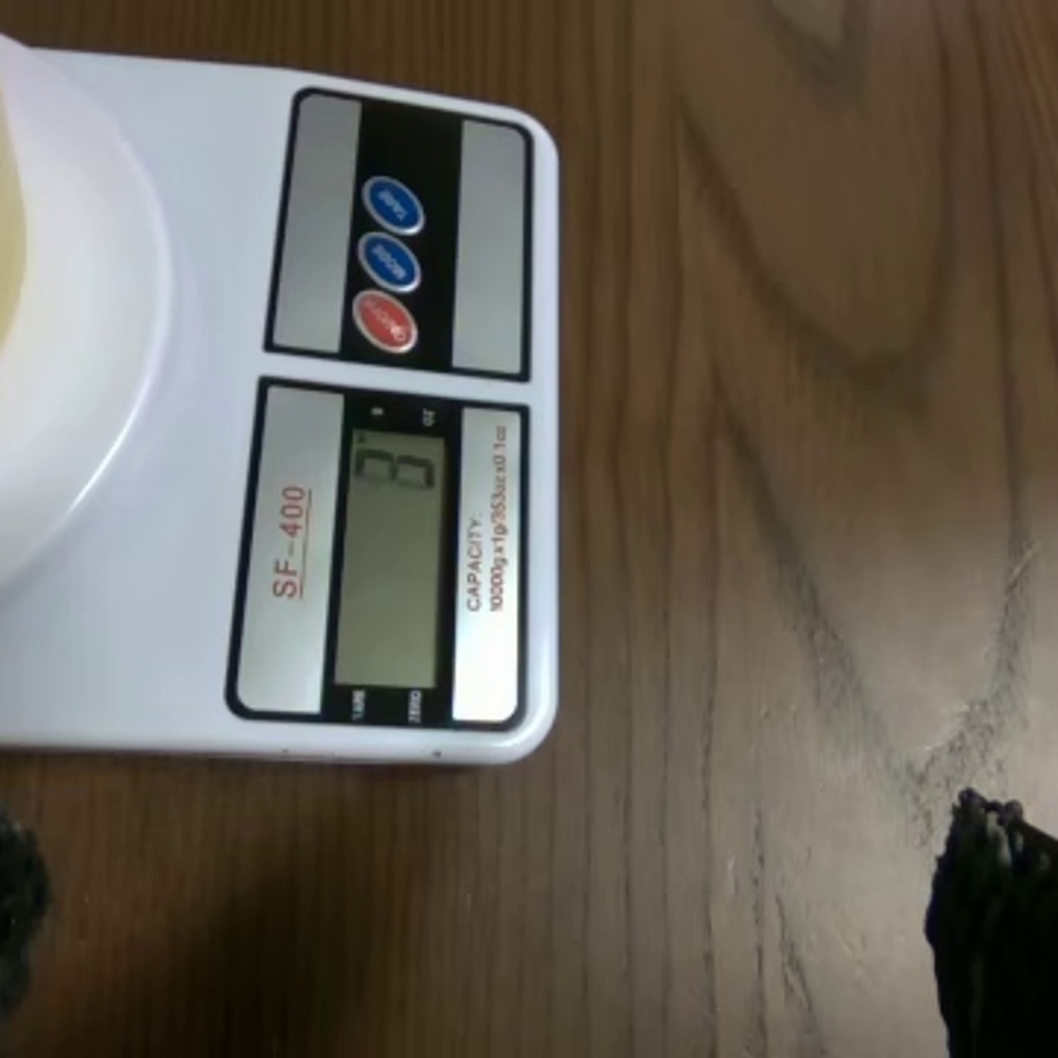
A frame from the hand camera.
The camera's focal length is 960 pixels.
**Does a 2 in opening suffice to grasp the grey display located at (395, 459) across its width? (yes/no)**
yes

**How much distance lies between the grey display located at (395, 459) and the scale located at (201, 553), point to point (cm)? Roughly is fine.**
4 cm

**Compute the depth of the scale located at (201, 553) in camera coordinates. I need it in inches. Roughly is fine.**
7 in

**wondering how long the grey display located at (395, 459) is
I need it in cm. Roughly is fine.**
5 cm

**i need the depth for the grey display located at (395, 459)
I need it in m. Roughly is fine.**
0.19 m

